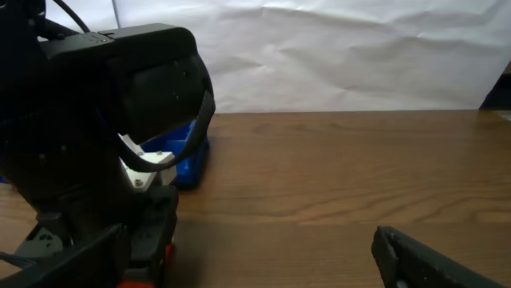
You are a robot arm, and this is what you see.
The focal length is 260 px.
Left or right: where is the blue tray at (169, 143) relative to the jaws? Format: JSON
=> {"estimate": "left"}
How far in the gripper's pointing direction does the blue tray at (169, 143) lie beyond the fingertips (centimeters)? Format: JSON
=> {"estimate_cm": 34.7}
